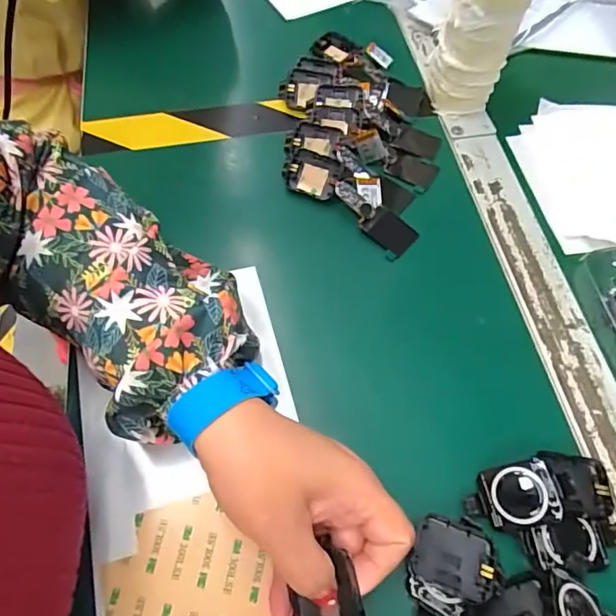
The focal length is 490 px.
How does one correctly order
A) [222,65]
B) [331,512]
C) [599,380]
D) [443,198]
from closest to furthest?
[331,512]
[599,380]
[443,198]
[222,65]

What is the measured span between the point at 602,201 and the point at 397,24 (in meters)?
0.261

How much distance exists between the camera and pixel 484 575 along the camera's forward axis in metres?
0.245

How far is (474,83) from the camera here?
0.393m

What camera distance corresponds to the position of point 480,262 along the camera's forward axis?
1.135ft

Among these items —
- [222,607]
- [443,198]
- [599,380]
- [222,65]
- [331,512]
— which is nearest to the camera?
[331,512]

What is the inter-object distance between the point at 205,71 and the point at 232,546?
20.92 inches

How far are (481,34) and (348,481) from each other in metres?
0.324

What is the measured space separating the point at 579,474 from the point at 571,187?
0.957ft

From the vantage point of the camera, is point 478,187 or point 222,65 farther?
point 222,65

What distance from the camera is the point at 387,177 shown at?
38.9 centimetres

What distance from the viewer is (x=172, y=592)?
254mm

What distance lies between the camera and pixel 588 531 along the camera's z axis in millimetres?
263

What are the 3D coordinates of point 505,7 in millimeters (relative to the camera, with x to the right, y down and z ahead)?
(137, -208, 340)

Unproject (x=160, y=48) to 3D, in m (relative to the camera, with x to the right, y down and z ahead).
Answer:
(-0.175, -0.307, 0.580)

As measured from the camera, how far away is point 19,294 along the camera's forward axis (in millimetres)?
275

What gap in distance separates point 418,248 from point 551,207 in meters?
0.197

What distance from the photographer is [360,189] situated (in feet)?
1.204

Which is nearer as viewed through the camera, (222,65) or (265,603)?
(265,603)

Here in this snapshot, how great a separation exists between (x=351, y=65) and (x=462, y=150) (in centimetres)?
12.2

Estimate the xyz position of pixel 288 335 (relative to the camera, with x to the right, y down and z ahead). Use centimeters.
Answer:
(-1.6, 2.3, 39.6)

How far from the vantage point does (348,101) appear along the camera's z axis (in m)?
0.400
